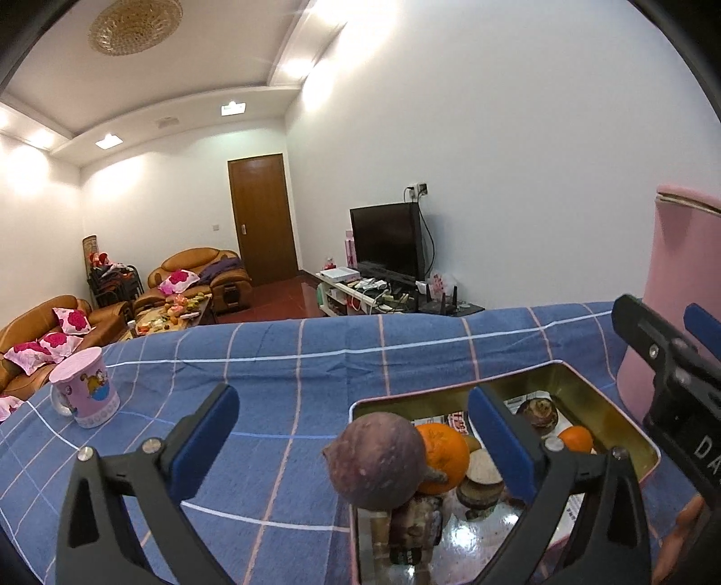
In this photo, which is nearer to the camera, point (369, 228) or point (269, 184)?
point (369, 228)

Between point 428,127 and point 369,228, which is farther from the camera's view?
point 369,228

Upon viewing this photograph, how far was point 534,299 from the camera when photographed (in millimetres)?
1013

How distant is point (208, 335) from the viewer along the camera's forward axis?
0.325m

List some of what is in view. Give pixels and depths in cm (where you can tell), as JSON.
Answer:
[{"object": "pink mug", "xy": [86, 392]}, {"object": "gold tin", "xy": [451, 396], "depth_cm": 20.7}, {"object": "purple fruit", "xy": [379, 459], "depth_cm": 10.3}]

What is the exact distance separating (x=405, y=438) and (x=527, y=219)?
1.174 metres

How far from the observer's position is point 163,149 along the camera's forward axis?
3.011 m

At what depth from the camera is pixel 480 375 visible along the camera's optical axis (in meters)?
0.245

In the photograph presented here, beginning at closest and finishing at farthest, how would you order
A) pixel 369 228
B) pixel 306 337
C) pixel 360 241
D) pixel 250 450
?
pixel 250 450 → pixel 306 337 → pixel 369 228 → pixel 360 241

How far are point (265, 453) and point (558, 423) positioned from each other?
0.263m

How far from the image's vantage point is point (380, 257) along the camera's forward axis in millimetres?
1852

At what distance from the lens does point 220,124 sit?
3.319 metres

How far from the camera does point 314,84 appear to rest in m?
2.420

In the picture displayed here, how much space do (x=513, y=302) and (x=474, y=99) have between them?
3.271 ft

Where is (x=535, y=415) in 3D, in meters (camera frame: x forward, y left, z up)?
(0.177, -0.148, -0.088)

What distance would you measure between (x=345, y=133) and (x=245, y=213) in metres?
2.350

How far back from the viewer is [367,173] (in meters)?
2.008

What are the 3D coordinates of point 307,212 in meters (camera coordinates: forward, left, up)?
(3.610, 0.623, 1.319)
